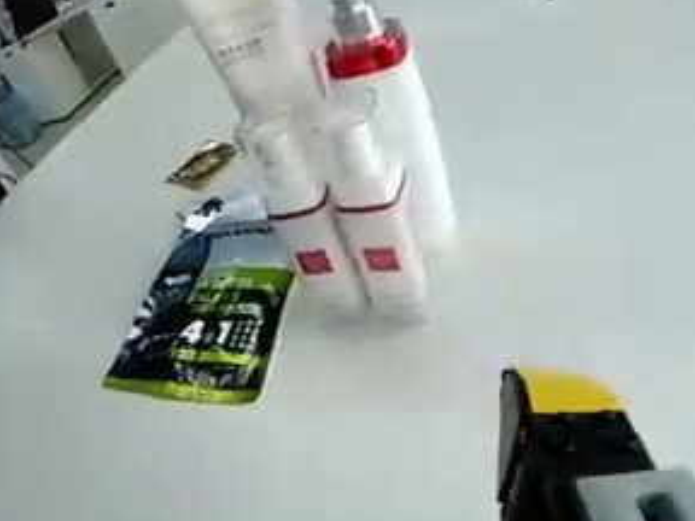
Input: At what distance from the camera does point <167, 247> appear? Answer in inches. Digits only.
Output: 14.9
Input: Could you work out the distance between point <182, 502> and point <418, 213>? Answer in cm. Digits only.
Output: 18.4
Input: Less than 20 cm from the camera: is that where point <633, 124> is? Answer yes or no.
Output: no
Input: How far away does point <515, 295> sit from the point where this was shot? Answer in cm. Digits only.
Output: 25.0
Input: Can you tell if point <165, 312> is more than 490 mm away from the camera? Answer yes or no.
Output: no
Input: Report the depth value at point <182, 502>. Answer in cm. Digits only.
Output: 21.6
